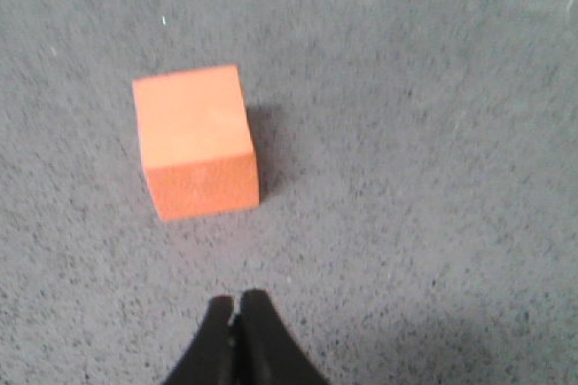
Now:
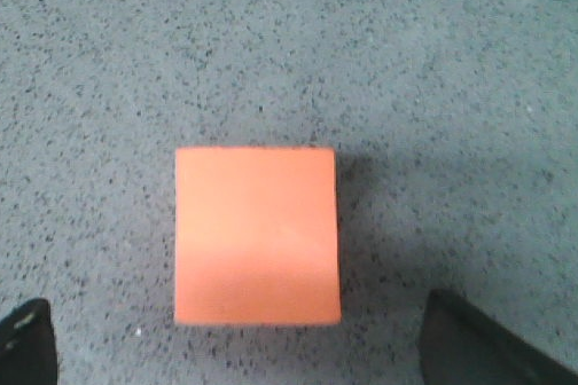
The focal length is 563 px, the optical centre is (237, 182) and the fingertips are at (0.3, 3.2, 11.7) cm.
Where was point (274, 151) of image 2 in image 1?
[197, 72]
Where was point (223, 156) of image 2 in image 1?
[164, 80]
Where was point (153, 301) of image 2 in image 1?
[137, 214]
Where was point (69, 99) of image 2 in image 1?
[62, 102]
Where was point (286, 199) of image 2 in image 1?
[208, 95]
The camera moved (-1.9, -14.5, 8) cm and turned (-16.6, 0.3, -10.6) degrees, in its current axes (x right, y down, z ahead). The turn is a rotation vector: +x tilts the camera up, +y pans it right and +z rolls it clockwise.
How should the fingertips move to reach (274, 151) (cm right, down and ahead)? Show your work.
Same point in image 1: (197, 72)
Lens distortion: small
Without the rotation = (197, 72) rotated by (16.6, -0.3, 10.6) degrees = (229, -119)
Shift in y = -119 - 151 = -270 px
Pixels from centre = -119 - 182 = -301 px
Depth = (focal length * move down - pixels from centre * move ahead) / shift = (563 * (-14.5) - (-301) * 8) / (-270) = (-8163.5 - (-2408)) / (-270) = -5755.5 / (-270) = 21.3 cm
Right of the camera = (x - centre x) * depth / focal length = (274 - 237) * 21.3 / 563 = 1.4 cm
Down from the camera = (y - centre y) * depth / focal length = (151 - 182) * 21.3 / 563 = -1.2 cm
From the fingertips = (right, down, depth) - fingertips = (1.4, -1.2, 21.3) - (0.3, 3.2, 11.7) = (1.1, -4.4, 9.6) cm
Between the fingers? no
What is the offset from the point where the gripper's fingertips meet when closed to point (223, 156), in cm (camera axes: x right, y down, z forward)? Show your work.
Same point in image 1: (164, 80)
Lens distortion: small
Without the rotation = (164, 80) rotated by (16.6, -0.3, 10.6) degrees = (191, -116)
Shift in y = -116 - 156 = -272 px
Pixels from centre = -116 - 182 = -298 px
Depth = (focal length * move down - pixels from centre * move ahead) / shift = (563 * (-14.5) - (-298) * 8) / (-272) = (-8163.5 - (-2384)) / (-272) = -5779.5 / (-272) = 21.2 cm
Right of the camera = (x - centre x) * depth / focal length = (223 - 237) * 21.2 / 563 = -0.5 cm
Down from the camera = (y - centre y) * depth / focal length = (156 - 182) * 21.2 / 563 = -1.0 cm
From the fingertips = (right, down, depth) - fingertips = (-0.5, -1.0, 21.2) - (0.3, 3.2, 11.7) = (-0.8, -4.2, 9.5) cm
Between the fingers? no
